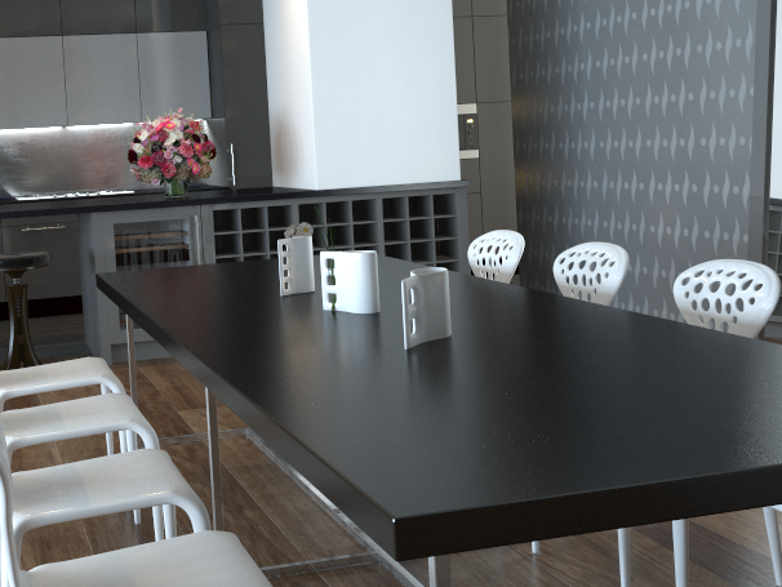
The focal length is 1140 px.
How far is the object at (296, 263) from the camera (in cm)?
382.4
